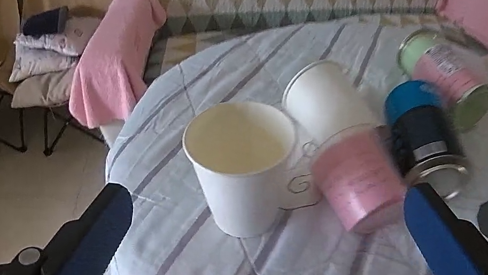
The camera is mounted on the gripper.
Question: To guide a person at the camera from the pink cup located at (354, 172) to the white paper cup located at (239, 147), do I say go left or right?
(a) left
(b) right
Answer: a

Question: Listing the pink cup located at (354, 172) and the white paper cup located at (239, 147) by position from left to right, someone accidentally reversed the order. Which ended up first, the white paper cup located at (239, 147) or the pink cup located at (354, 172)?
(a) the white paper cup
(b) the pink cup
Answer: b

